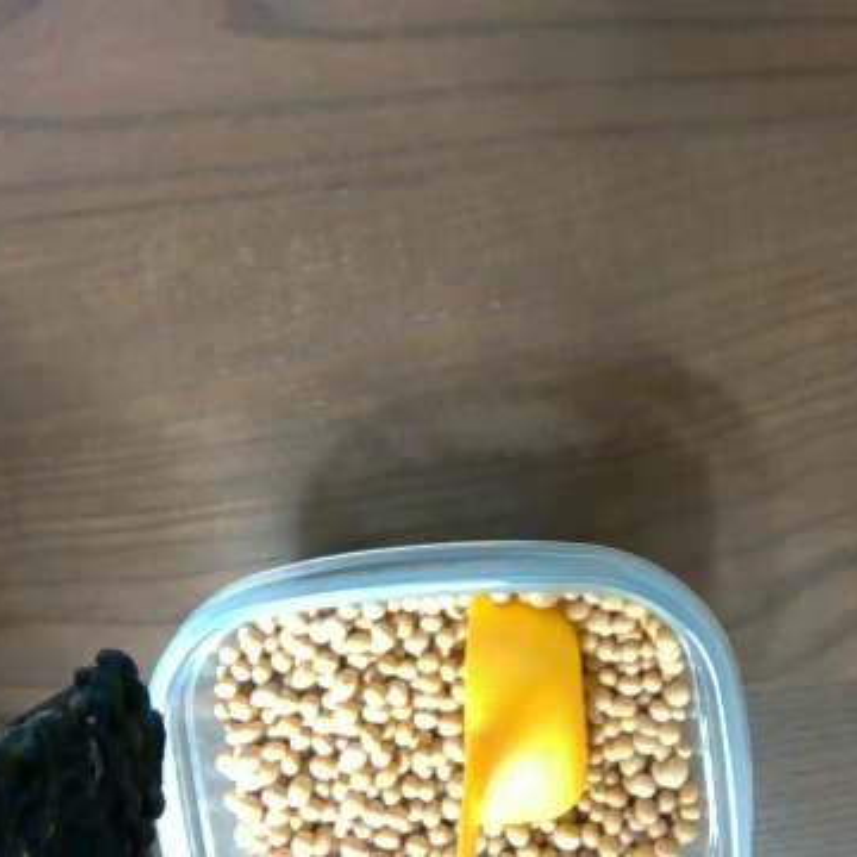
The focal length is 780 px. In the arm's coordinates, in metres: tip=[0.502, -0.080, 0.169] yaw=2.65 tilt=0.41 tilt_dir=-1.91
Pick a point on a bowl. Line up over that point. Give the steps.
Bowl: at (489, 567)
Spot straight below the gripper: (540, 545)
Error right in the image ≈ -0.014 m
Error up in the image ≈ -0.006 m
Image right, in the arm's axes = (cos(yaw), sin(yaw)) = (cos(2.65), sin(2.65)) = (-0.882, 0.472)
Image up, in the arm's axes = (-sin(yaw), cos(yaw)) = (-0.472, -0.882)
Move = error right · image right + error up · image up = -0.014 · (-0.882, 0.472) + (-0.006) · (-0.472, -0.882) = (0.015, -0.001) m
Goal = tip + move = (0.502, -0.080) + (0.015, -0.001) = (0.517, -0.081) m
Length of the move = √(0.015² + (-0.001)²) = 0.015 m
Lined up before the move (within 0.02 m)? 0.015 < 0.02, so yes
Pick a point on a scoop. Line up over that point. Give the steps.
Scoop: at (527, 717)
Spot straight below the gripper: (540, 545)
Error right in the image ≈ -0.003 m
Error up in the image ≈ -0.046 m
Image right, in the arm's axes = (cos(yaw), sin(yaw)) = (cos(2.65), sin(2.65)) = (-0.882, 0.472)
Image up, in the arm's axes = (-sin(yaw), cos(yaw)) = (-0.472, -0.882)
Move = error right · image right + error up · image up = -0.003 · (-0.882, 0.472) + (-0.046) · (-0.472, -0.882) = (0.024, 0.039) m
Goal = tip + move = (0.502, -0.080) + (0.024, 0.039) = (0.526, -0.041) m
Length of the move = √(0.024² + 0.039²) = 0.046 m
Lined up before the move (within 0.02 m)? 0.046 ≥ 0.02, so no
